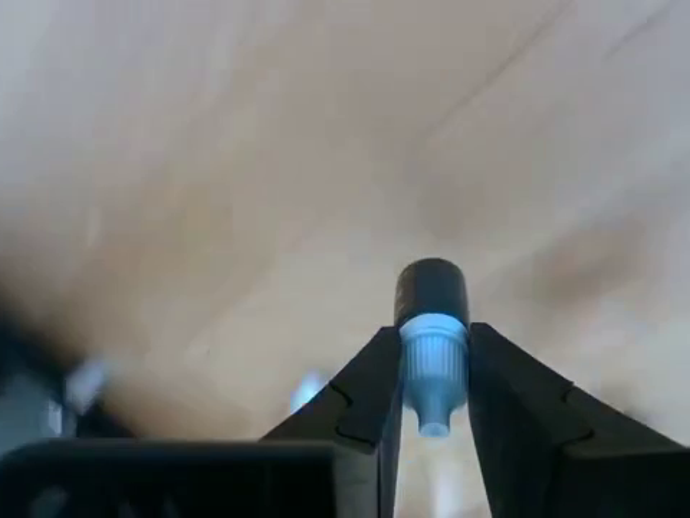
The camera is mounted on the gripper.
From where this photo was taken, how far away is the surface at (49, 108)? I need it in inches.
About 6.4 inches.
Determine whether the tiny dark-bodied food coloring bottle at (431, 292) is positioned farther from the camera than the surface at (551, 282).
No.
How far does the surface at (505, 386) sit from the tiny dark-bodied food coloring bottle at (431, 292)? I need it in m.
About 0.042 metres.
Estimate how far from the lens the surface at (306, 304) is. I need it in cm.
About 18.2 centimetres.
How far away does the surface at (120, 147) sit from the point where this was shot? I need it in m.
About 0.166 metres.
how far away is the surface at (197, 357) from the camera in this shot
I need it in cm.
About 20.3 centimetres.
